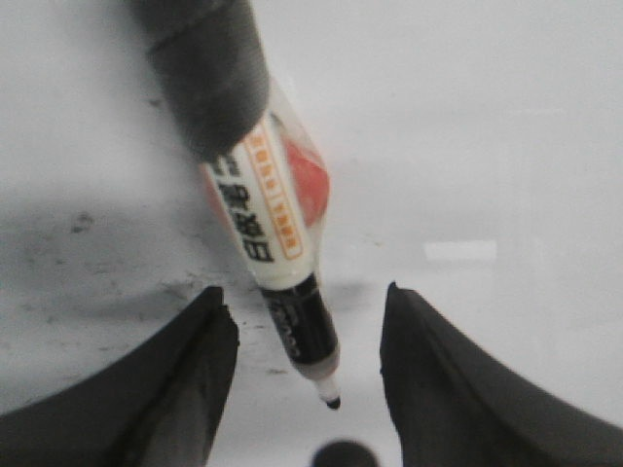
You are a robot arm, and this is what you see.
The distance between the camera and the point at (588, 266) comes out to 0.146 m.
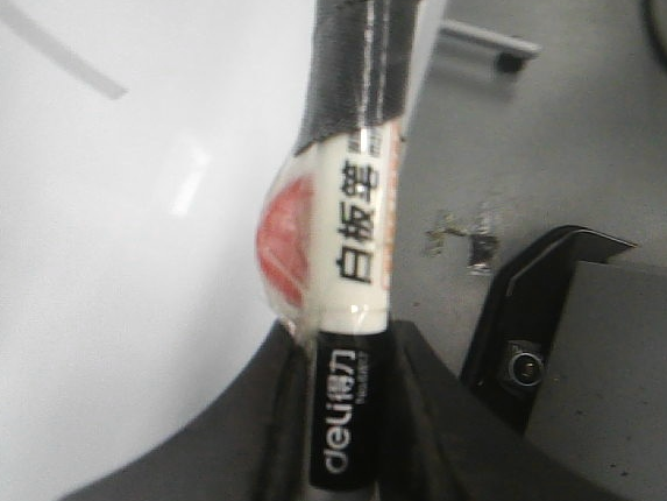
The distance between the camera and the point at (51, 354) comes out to 0.277 m.
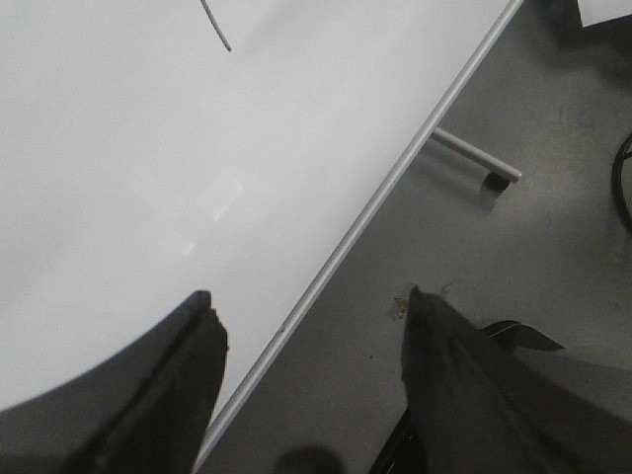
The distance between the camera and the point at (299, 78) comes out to 0.382 m.
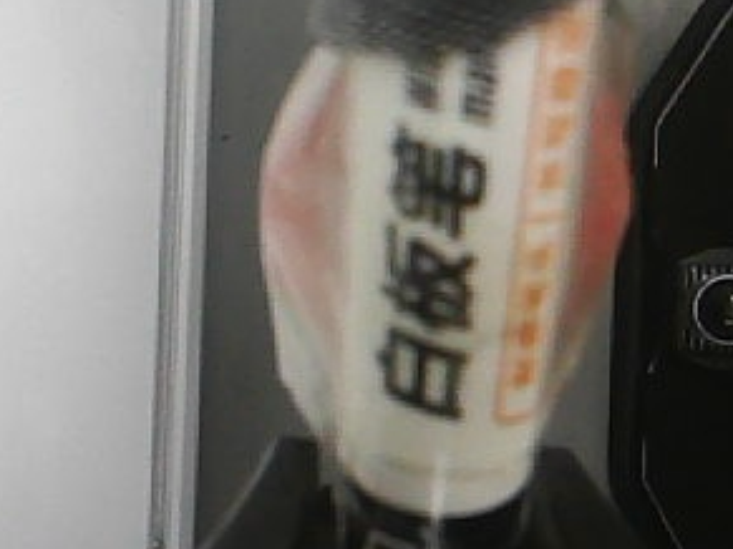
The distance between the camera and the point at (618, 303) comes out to 1.021 m.
